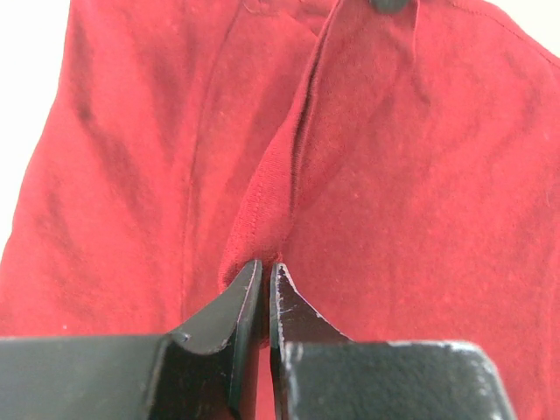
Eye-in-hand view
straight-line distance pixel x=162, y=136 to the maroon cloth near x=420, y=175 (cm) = 15.9
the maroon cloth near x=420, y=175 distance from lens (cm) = 20.9
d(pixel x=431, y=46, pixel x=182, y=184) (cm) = 17.8
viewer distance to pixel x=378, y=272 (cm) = 20.5
